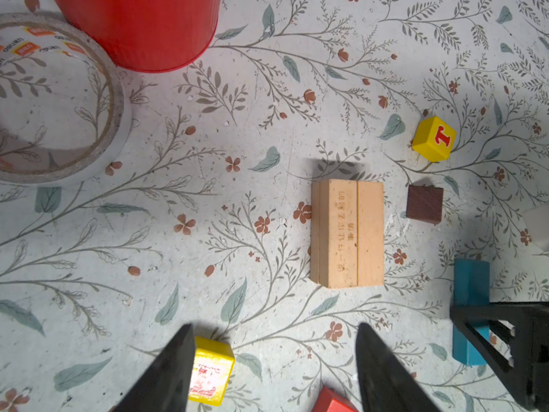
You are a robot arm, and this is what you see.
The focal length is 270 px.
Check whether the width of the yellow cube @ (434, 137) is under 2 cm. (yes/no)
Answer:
no
